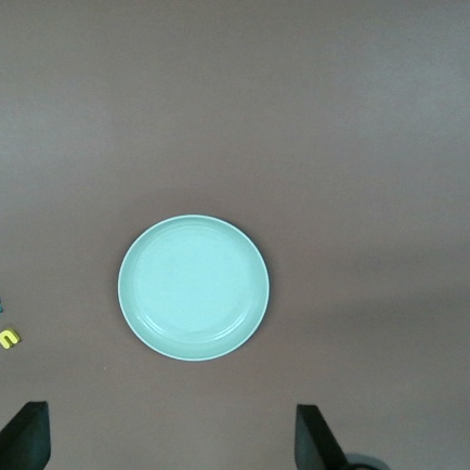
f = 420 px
need width of the green plate at (194, 288) roughly 19.8 cm
